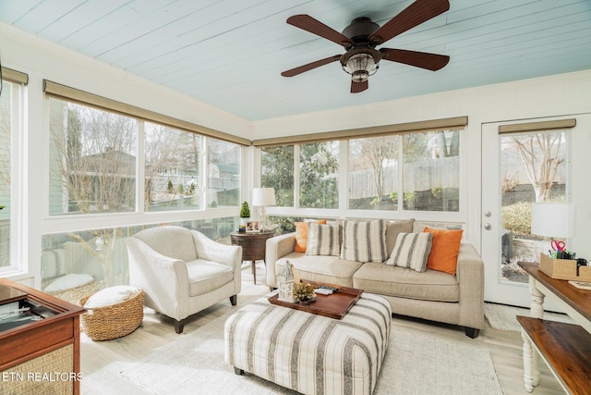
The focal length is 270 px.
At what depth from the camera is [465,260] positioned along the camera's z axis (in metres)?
2.38

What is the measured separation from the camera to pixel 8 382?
98 centimetres

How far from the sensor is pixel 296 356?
5.23 feet

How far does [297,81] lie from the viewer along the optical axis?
2973 mm

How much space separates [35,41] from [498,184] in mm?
4599

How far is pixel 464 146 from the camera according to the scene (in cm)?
330

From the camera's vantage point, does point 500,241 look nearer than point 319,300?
No

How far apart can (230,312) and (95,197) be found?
1770mm

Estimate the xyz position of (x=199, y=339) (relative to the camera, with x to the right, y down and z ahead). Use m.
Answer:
(-0.81, 1.19, 2.29)

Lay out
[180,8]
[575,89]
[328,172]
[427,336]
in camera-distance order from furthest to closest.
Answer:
1. [328,172]
2. [575,89]
3. [427,336]
4. [180,8]

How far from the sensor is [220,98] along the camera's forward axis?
138 inches

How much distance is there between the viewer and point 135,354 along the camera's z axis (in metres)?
2.08

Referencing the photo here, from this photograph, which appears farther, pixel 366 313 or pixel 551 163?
pixel 551 163

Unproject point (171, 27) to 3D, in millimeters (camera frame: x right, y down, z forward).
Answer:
(-905, -1238, 2002)

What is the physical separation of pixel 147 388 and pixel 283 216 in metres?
3.06

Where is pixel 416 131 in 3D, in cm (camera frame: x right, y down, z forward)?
(154, -83, 349)

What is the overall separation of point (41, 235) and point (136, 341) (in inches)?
47.0

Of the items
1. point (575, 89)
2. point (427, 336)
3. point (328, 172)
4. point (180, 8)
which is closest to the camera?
point (180, 8)

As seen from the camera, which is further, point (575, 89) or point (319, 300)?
point (575, 89)

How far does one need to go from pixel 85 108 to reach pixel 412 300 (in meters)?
3.61

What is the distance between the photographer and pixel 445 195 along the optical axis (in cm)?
339

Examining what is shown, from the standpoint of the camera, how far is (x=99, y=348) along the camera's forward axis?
7.09 feet

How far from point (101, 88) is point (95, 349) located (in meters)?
2.31
